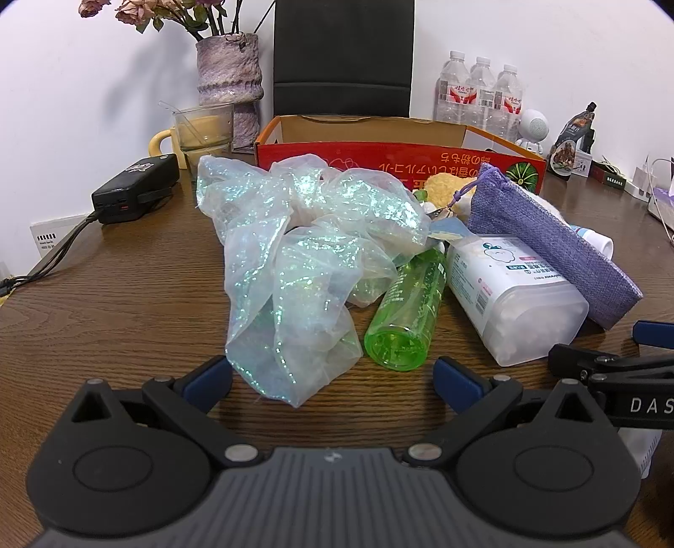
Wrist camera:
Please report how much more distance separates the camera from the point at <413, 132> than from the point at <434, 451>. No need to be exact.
Looks like 41 centimeters.
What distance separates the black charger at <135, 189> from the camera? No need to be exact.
29 centimeters from the camera.
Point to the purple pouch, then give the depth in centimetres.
<547, 240>, 16 centimeters
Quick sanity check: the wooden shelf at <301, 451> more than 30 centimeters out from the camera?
I can't see the wooden shelf here.
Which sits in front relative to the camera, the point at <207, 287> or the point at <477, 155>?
The point at <207, 287>, it seems.
